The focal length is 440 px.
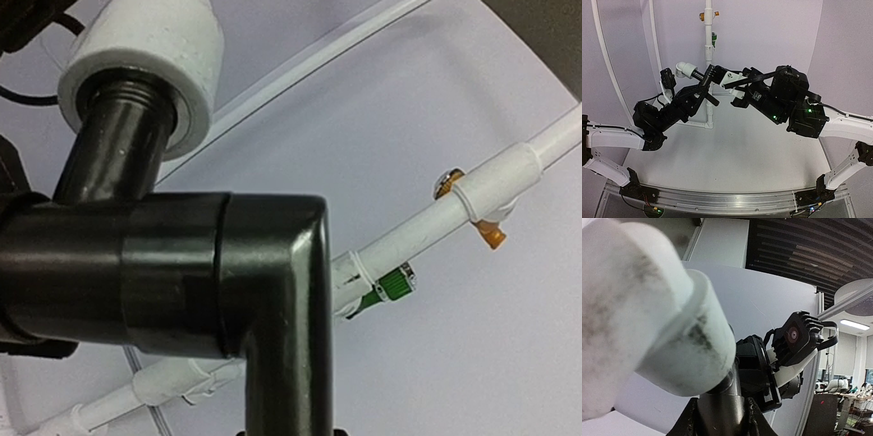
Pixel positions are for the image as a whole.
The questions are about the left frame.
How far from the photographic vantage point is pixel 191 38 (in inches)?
3.47

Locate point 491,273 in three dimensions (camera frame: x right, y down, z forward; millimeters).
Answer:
(310, 86, 629)

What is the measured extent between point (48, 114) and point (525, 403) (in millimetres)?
882

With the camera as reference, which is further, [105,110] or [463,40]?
[463,40]

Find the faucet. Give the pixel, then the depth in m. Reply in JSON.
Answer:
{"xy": [278, 314], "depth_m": 0.057}

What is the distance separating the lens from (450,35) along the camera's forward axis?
0.746m

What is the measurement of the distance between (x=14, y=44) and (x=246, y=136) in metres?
0.723

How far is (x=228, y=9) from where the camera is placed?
671mm

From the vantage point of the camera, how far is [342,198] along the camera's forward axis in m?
0.738

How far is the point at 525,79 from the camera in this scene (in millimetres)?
680

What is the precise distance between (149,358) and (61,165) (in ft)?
1.325

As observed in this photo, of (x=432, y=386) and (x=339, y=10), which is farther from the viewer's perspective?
(x=339, y=10)

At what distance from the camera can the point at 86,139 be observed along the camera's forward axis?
0.075 m

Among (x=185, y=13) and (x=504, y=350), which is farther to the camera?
(x=504, y=350)

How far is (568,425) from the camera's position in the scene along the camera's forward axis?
1.730 feet

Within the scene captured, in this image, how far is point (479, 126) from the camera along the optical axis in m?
0.690

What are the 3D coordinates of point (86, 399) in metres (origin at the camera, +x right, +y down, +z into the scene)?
(-0.313, 0.276, 0.585)
